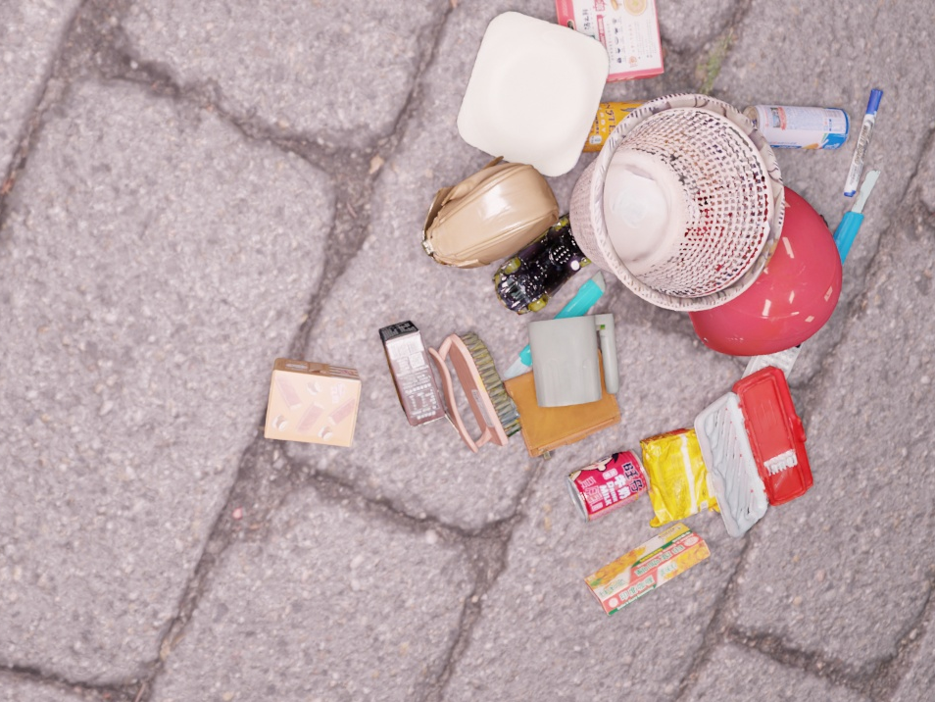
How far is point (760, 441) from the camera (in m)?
1.184
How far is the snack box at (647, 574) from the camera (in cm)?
118.5
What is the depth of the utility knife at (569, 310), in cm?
113.5
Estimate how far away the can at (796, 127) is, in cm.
116.7
